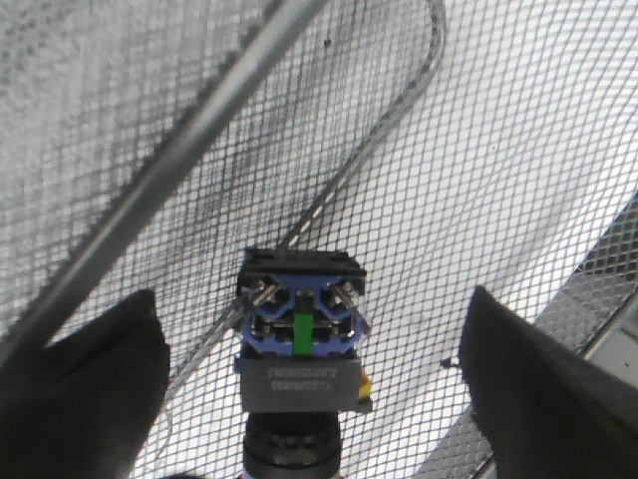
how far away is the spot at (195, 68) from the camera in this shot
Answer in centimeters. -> 16.6 cm
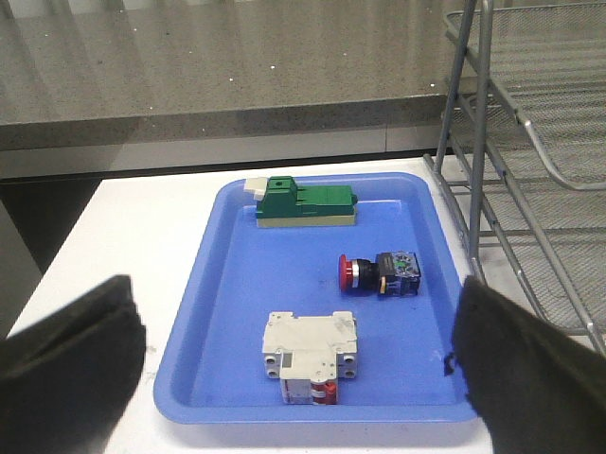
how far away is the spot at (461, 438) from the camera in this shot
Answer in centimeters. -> 34.5 cm
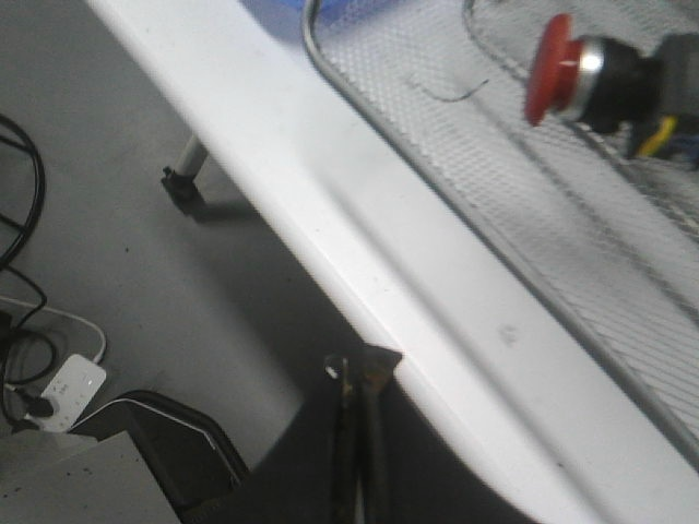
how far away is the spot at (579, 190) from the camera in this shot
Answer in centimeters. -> 28.5 cm
